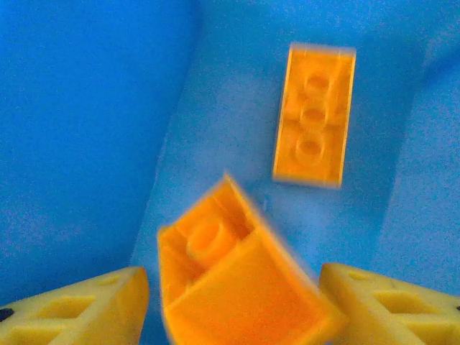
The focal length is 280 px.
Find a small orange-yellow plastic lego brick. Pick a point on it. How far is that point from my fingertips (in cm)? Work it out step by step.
Where the fingertips would meet: pixel (234, 279), depth ≈ 9.3 cm
Small orange-yellow plastic lego brick: pixel (318, 83), depth ≈ 13.4 cm
Ahead = object depth − fingertip depth = 13.4 − 9.3 = 4.1 cm
Right of the fingertips ≈ 4.1 cm
Down from the fingertips ≈ -7.8 cm
Distance = √(ahead² + right² + down²) = √(4.1² + 4.1² + (-7.8)²) = 9.7 cm
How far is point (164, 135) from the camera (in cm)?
15.6
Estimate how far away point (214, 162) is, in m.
0.155
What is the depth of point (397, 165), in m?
0.145
